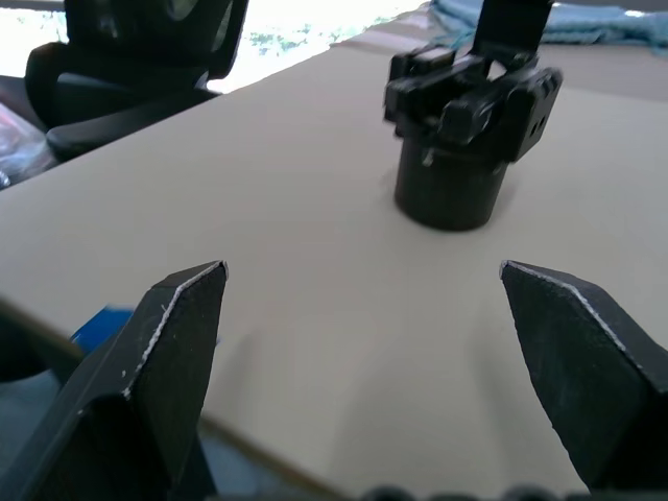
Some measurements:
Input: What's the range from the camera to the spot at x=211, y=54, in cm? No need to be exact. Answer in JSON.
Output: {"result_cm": 83}
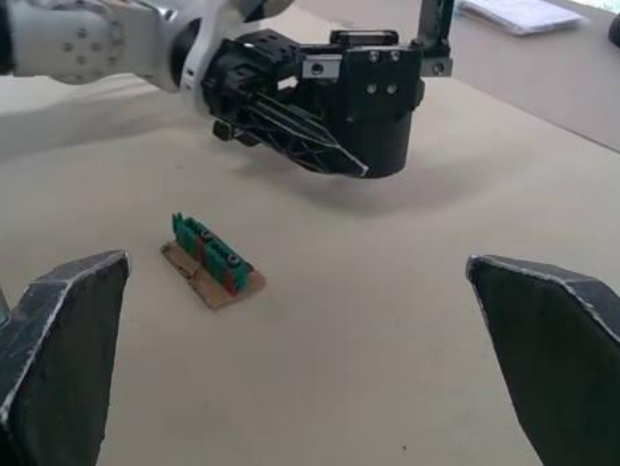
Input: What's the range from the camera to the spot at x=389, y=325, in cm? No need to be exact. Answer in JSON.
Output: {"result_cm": 23}
